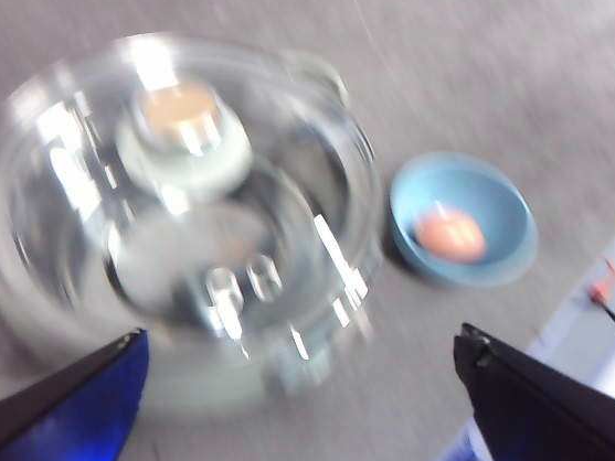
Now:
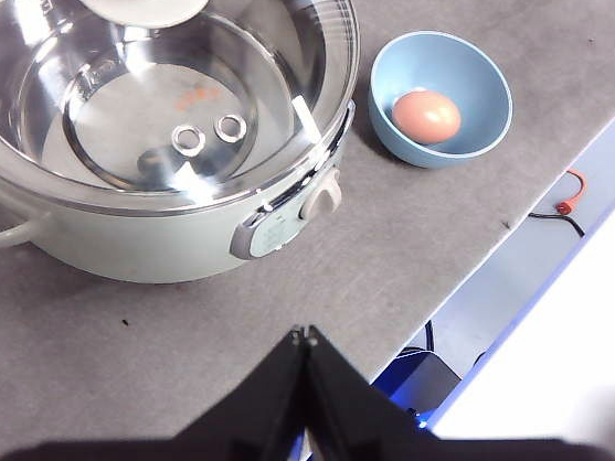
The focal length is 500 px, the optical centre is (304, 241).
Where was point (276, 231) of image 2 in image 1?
[309, 370]
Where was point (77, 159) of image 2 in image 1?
[116, 295]
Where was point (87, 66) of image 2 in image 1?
[128, 208]
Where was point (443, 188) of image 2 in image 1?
[470, 304]
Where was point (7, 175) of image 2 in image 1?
[54, 335]
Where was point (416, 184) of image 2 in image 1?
[444, 299]
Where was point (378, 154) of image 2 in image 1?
[404, 274]
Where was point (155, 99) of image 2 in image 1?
[189, 234]
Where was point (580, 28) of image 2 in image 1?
[590, 139]
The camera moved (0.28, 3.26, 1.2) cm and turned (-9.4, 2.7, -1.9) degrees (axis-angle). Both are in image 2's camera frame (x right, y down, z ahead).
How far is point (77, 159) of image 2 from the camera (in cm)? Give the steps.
In image 1: (116, 295)
Lens distortion: small
Without the rotation = (116, 295) rotated by (9.4, -2.7, 1.9) degrees = (89, 206)
Shift in y = 206 - 159 = 47 px
Pixels from centre = 206 - 241 = -35 px
Depth = (focal length * move down - pixels from centre * move ahead) / shift = (500 * 3.26 - (-35) * 1.2) / 47 = (1630 - (-42)) / 47 = 1672 / 47 = 35.6 cm
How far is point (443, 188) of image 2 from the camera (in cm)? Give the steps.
In image 1: (470, 304)
Lens distortion: small
Without the rotation = (470, 304) rotated by (9.4, -2.7, 1.9) degrees = (442, 226)
Shift in y = 226 - 188 = 38 px
Pixels from centre = 226 - 241 = -15 px
Depth = (focal length * move down - pixels from centre * move ahead) / shift = (500 * 3.26 - (-15) * 1.2) / 38 = (1630 - (-18)) / 38 = 1648 / 38 = 43.4 cm
